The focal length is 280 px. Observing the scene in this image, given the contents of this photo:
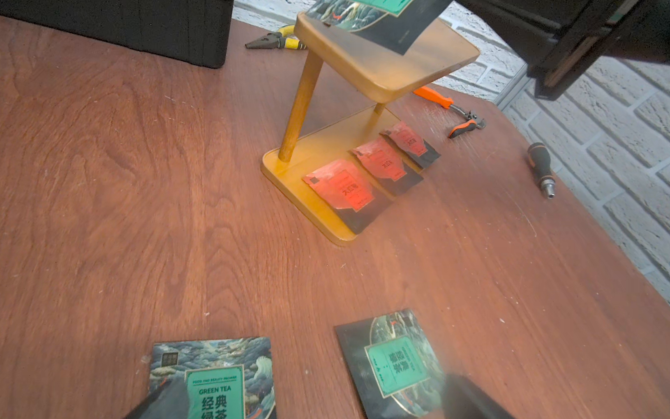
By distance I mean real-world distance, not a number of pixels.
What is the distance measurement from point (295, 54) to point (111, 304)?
0.47m

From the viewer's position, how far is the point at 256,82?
0.42 meters

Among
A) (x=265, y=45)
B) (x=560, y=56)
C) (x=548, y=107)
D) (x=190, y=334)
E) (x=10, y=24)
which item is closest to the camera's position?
(x=190, y=334)

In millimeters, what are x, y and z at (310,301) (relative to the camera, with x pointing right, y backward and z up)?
(-23, -242, -78)

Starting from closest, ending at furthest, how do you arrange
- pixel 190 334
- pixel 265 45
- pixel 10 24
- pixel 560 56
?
pixel 190 334 < pixel 560 56 < pixel 10 24 < pixel 265 45

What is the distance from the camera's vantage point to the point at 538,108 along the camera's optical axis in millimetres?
782

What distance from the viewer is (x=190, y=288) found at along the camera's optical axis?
20.8 centimetres

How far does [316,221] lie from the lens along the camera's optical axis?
0.29 metres

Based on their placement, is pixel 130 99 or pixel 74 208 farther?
pixel 130 99

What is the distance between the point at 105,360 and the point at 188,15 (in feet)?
1.17

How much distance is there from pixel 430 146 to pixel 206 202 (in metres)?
0.37

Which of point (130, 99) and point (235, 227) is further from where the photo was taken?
point (130, 99)

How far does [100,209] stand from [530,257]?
0.53 metres

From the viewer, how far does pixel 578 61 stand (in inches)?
8.34

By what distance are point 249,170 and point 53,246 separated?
0.17m

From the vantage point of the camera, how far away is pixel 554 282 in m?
0.41

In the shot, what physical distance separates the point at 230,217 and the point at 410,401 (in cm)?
22.0

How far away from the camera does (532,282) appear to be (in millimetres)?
389

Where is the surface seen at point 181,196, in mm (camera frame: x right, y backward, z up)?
(-146, -254, 11)

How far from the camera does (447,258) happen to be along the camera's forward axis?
1.145 feet

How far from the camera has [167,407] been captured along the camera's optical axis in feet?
0.23

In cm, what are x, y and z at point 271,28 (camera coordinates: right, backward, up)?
(-13.6, -59.7, 35.1)

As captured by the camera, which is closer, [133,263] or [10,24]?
[133,263]
